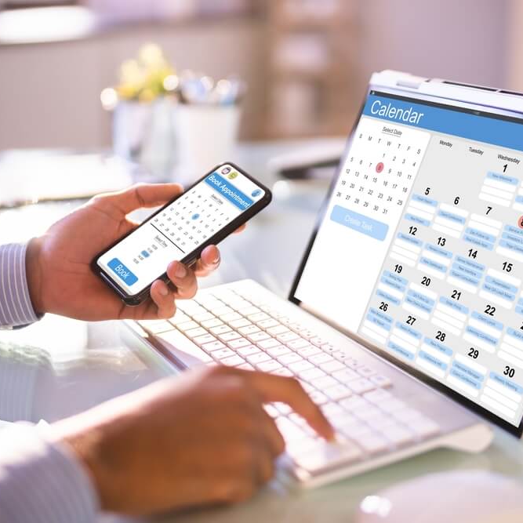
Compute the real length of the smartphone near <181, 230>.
Around 13.8 centimeters.
